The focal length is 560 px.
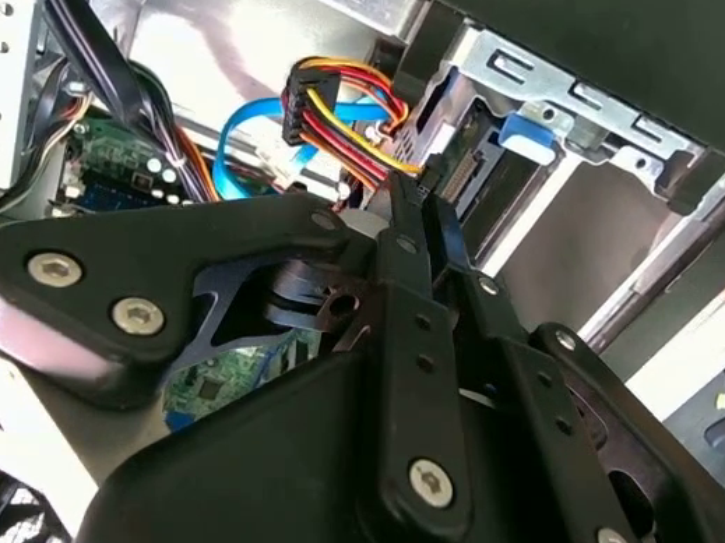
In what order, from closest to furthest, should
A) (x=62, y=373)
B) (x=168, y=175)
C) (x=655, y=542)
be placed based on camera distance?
1. (x=62, y=373)
2. (x=655, y=542)
3. (x=168, y=175)

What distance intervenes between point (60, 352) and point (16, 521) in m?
0.363

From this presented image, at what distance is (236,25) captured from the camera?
29.1 centimetres

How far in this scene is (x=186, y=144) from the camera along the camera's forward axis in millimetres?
256

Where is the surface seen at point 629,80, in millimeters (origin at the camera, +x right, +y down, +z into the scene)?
(68, -49, 137)

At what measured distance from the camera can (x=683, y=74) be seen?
136 mm

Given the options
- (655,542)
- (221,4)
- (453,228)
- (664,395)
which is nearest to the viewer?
(655,542)

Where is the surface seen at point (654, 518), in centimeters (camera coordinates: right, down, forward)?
(5.0, 4.2, 9.4)

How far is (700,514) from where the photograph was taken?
3.40 inches

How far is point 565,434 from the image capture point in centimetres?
8.6

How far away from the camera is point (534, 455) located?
0.080 m

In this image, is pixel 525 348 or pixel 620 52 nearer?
pixel 525 348

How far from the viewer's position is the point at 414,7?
0.431 feet

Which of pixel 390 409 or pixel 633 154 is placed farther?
pixel 633 154

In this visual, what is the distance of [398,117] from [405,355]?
0.155 m

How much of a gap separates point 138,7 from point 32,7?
0.345ft

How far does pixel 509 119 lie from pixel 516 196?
0.097 feet

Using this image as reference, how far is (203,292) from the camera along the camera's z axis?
0.300 ft

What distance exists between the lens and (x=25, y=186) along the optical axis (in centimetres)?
32.1

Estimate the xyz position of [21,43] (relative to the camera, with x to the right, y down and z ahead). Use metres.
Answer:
(-0.088, -0.059, 0.140)

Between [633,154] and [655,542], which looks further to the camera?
[633,154]

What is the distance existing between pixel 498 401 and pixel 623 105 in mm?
96

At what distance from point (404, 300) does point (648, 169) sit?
4.50 inches
